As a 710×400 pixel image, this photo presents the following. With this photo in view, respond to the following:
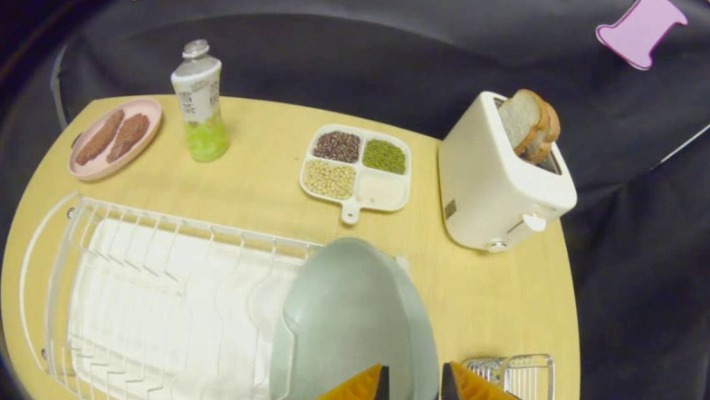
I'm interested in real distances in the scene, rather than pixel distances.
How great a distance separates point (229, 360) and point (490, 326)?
0.35 metres

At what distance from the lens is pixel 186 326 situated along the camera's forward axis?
0.28 metres

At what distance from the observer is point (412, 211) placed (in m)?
0.45

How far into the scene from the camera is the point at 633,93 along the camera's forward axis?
14.96 inches

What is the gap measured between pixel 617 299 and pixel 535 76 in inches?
27.03

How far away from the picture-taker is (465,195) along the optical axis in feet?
1.21

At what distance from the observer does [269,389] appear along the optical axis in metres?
0.24

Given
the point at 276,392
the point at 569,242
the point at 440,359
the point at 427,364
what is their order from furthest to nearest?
1. the point at 569,242
2. the point at 440,359
3. the point at 276,392
4. the point at 427,364

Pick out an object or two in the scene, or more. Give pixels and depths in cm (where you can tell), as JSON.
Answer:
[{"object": "small wire basket", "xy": [526, 380]}, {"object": "round wooden table", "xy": [491, 302], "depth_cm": 36.2}, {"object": "white wire dish rack", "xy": [129, 311]}, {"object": "white toaster", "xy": [496, 180], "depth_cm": 31.0}, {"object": "pale green plate", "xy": [351, 320]}, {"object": "bottle", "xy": [200, 102], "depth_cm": 33.6}]

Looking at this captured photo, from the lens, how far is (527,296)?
37.6 cm

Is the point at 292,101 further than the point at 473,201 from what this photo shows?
Yes

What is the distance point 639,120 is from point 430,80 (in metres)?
0.52

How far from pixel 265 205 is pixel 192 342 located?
0.23 meters

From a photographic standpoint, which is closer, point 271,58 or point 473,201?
point 473,201

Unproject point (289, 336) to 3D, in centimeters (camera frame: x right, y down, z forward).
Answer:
(-7.5, 15.4, 26.6)

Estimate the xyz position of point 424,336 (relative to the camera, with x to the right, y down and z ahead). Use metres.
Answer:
(0.031, 0.073, 0.120)

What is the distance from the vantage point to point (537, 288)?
388 millimetres

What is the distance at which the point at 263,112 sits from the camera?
551 millimetres
